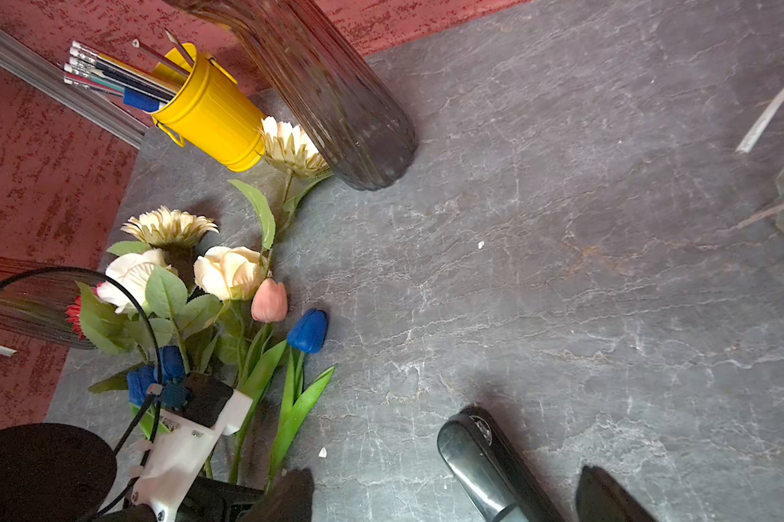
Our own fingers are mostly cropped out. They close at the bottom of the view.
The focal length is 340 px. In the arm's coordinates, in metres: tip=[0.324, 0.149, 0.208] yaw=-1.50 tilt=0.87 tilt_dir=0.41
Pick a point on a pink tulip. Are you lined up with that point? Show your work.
Pink tulip: at (269, 298)
Where the gripper would land if lowered vertically: (535, 450)
Error right in the picture ≈ -0.267 m
Error up in the picture ≈ 0.138 m
Picture right, in the arm's axes = (cos(yaw), sin(yaw)) = (cos(-1.50), sin(-1.50)) = (0.071, -0.997)
Picture up, in the arm's axes = (-sin(yaw), cos(yaw)) = (0.997, 0.071)
Move = error right × picture right + error up × picture up = -0.267 × (0.071, -0.997) + 0.138 × (0.997, 0.071) = (0.119, 0.276) m
New position = tip + move = (0.324, 0.149) + (0.119, 0.276) = (0.443, 0.425) m
Distance to move = √(0.119² + 0.276²) = 0.301 m
Lined up (within 0.02 m)? 0.301 ≥ 0.02, so no
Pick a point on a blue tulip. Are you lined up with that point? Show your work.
Blue tulip: at (308, 329)
Where the gripper would land if lowered vertically: (535, 450)
Error right in the picture ≈ -0.208 m
Error up in the picture ≈ 0.101 m
Picture right, in the arm's axes = (cos(yaw), sin(yaw)) = (cos(-1.50), sin(-1.50)) = (0.071, -0.997)
Picture up, in the arm's axes = (-sin(yaw), cos(yaw)) = (0.997, 0.071)
Move = error right × picture right + error up × picture up = -0.208 × (0.071, -0.997) + 0.101 × (0.997, 0.071) = (0.086, 0.215) m
New position = tip + move = (0.324, 0.149) + (0.086, 0.215) = (0.410, 0.364) m
Distance to move = √(0.086² + 0.215²) = 0.232 m
Lined up (within 0.02 m)? 0.232 ≥ 0.02, so no
